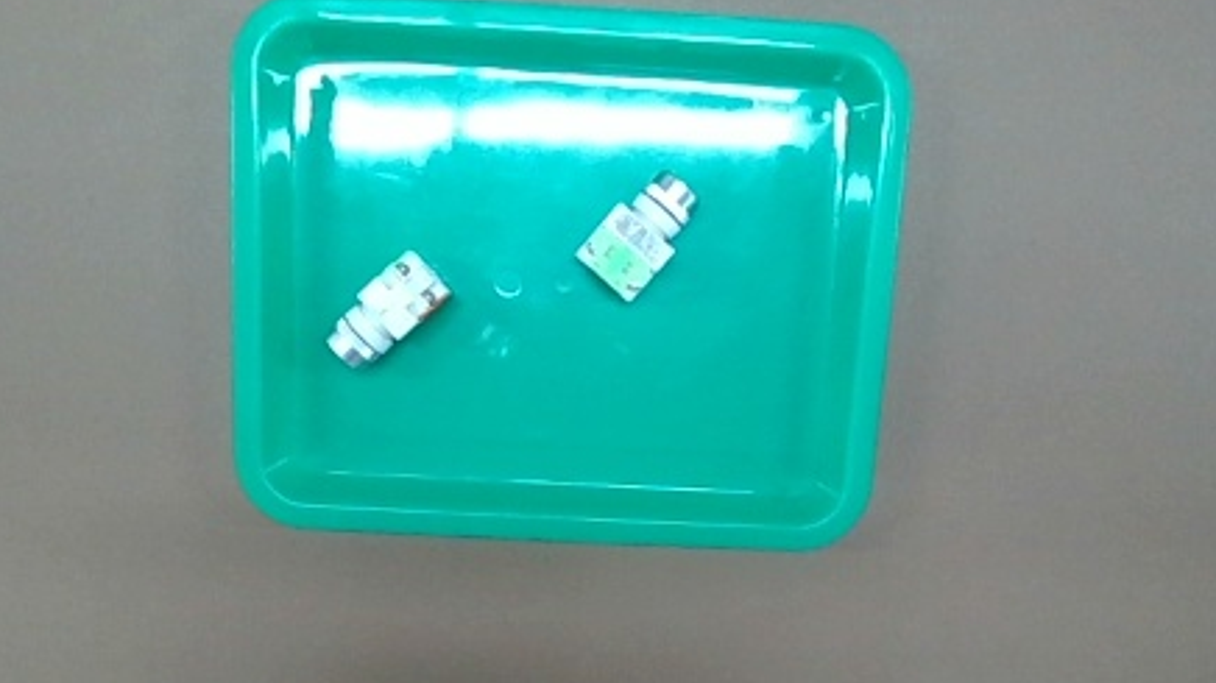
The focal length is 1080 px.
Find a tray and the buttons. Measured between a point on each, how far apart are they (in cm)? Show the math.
Tray: at (787, 408), depth ≈ 58.8 cm
Buttons: at (389, 310), depth ≈ 54.3 cm
Gap in the image plane ≈ 21.4 cm
Depth gap = 58.8 - 54.3 = 4.5 cm
Distance = √(gap in the image plane² + depth gap²) = √(21.4² + 4.5²) = 21.9 cm
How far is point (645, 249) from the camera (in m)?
0.55
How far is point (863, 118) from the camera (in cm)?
54.8
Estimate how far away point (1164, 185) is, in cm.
57.0
